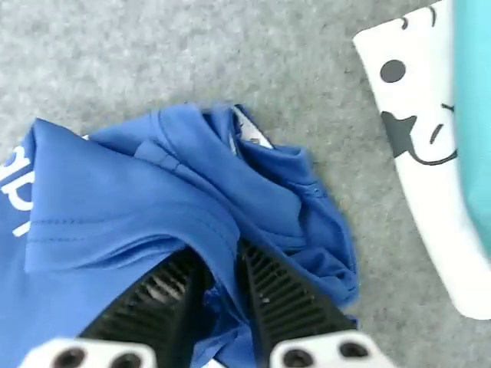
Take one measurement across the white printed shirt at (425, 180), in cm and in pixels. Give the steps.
Physical size ≈ 12.4 cm
Edge pixels: (402, 16), (439, 277)
Size in the image = sqrt((439 - 402)^2 + (277 - 16)^2) = 264 px
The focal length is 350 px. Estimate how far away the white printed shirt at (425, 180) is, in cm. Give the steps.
Distance = focal length * physical size / size in the image = 350 * 12.4 / 264 = 16.4 cm
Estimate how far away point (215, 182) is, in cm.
13.6
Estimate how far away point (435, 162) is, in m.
0.16
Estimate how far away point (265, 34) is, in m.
0.16
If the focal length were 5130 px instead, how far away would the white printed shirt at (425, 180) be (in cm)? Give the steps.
Distance = focal length * physical size / size in the image = 5130 * 12.4 / 264 = 241.0 cm
